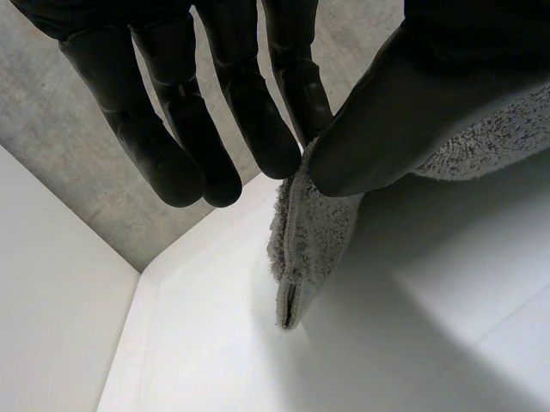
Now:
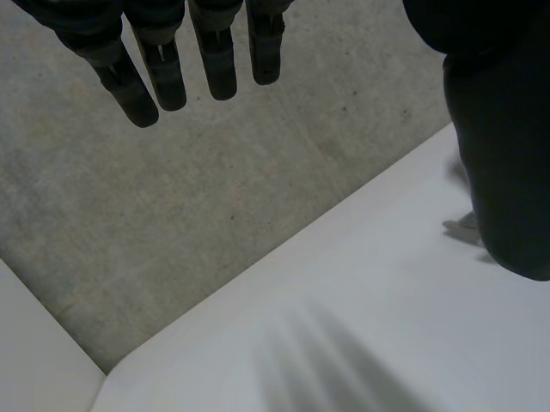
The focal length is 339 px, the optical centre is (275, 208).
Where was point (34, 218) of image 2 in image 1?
[49, 125]
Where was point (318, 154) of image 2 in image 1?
[332, 46]
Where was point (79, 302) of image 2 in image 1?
[105, 208]
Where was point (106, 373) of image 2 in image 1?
[139, 272]
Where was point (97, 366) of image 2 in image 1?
[131, 265]
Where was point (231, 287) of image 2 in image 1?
[251, 185]
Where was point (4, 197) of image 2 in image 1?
[14, 104]
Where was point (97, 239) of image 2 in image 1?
[114, 145]
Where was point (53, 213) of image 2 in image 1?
[67, 119]
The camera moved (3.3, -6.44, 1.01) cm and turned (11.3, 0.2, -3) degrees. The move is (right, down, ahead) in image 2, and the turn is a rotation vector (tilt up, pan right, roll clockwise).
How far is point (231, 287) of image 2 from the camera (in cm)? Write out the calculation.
In image 1: (251, 185)
Lens distortion: small
Corrected for the turn = (251, 185) rotated by (-11.3, -0.2, 3) degrees = (249, 251)
Shift in y = 251 − 287 = -36 px
Pixels from centre = 251 − 208 = 43 px
Depth = (focal length × move down − pixels from centre × move ahead) ÷ shift = (339 × (-6.44) − 43 × 1.01) ÷ (-36) = (-2183.16 − 43.43) ÷ (-36) = -2226.59 ÷ (-36) = 61.8 cm
